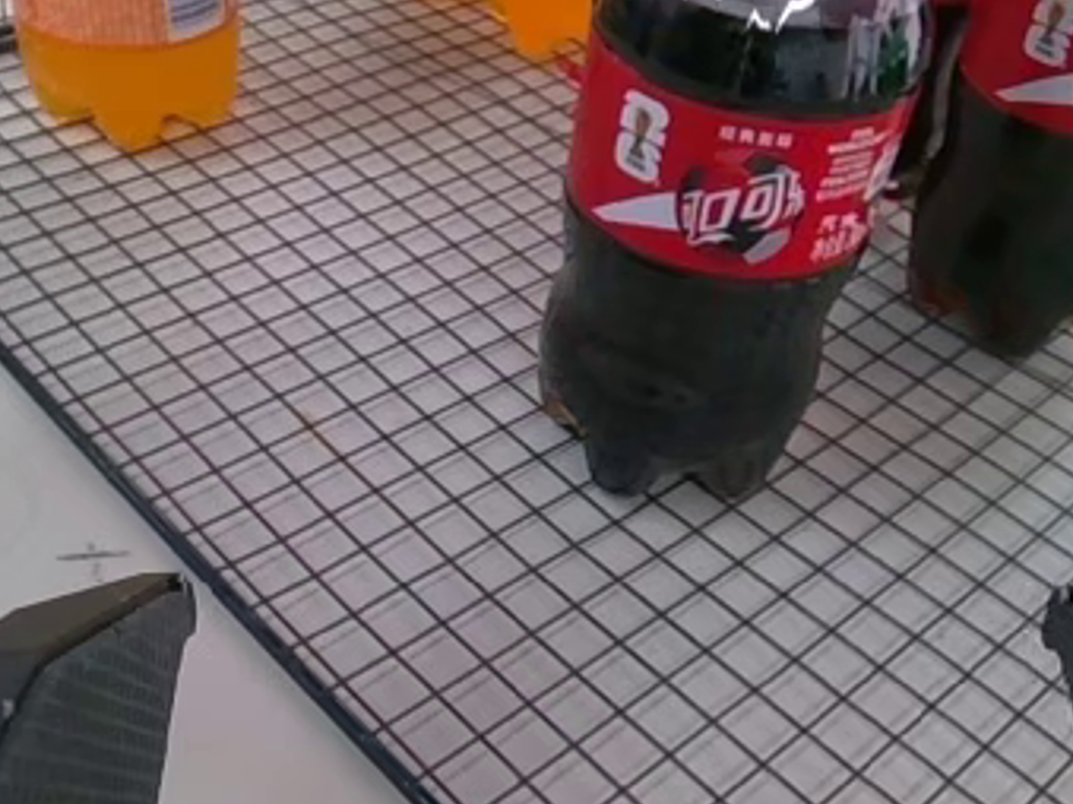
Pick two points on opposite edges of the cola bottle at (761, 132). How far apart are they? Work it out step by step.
True size: about 6.1 cm
Edges: (574, 105), (893, 152)
Apparent size = sqrt((893 - 574)^2 + (152 - 105)^2) = 322 px
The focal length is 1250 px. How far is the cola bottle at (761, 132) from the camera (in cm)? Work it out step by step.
Depth = focal length * true size / apparent size = 1250 * 6.1 / 322 = 23.7 cm
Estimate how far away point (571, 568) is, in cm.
27.2
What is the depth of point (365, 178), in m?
0.366
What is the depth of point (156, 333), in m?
0.309
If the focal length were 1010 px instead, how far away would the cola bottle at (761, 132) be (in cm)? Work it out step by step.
Depth = focal length * true size / apparent size = 1010 * 6.1 / 322 = 19.1 cm
